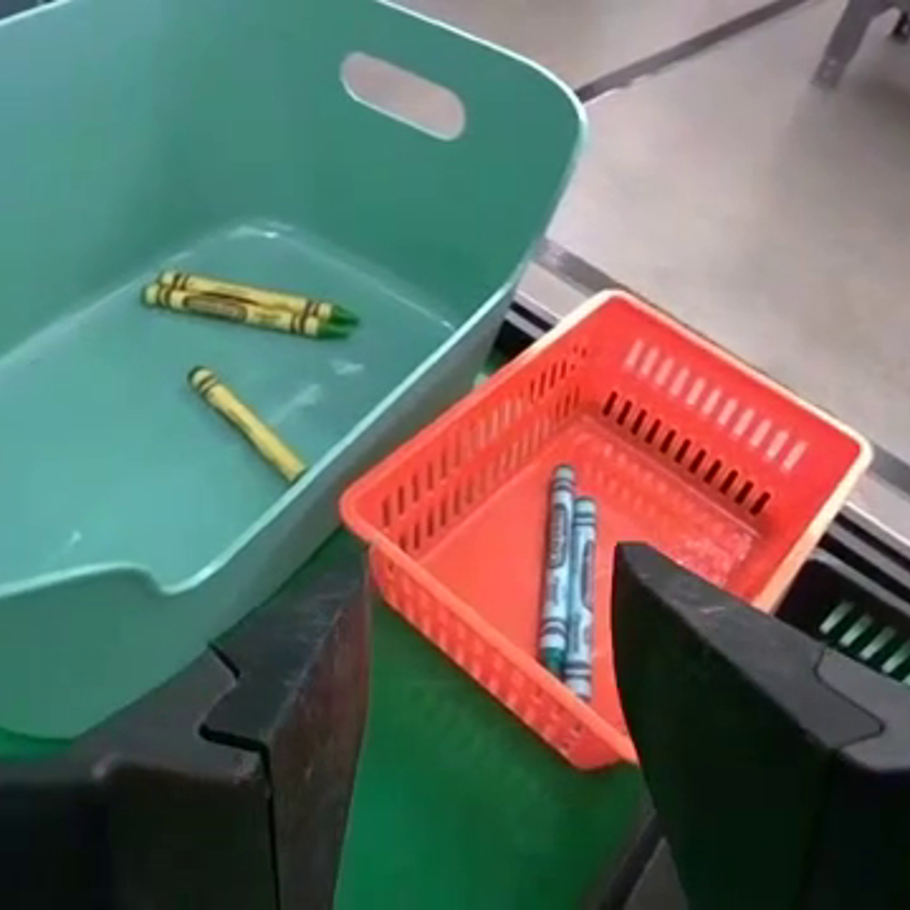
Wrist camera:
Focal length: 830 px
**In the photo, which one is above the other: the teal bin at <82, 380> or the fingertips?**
the teal bin at <82, 380>

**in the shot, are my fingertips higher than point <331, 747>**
yes

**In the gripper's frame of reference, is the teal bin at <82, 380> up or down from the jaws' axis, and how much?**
down 35 millimeters

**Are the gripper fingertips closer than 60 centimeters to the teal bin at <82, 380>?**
yes

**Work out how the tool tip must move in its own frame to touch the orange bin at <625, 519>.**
right 64 millimeters; down 81 millimeters; forward 190 millimeters

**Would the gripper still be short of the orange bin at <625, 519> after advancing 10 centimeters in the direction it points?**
yes

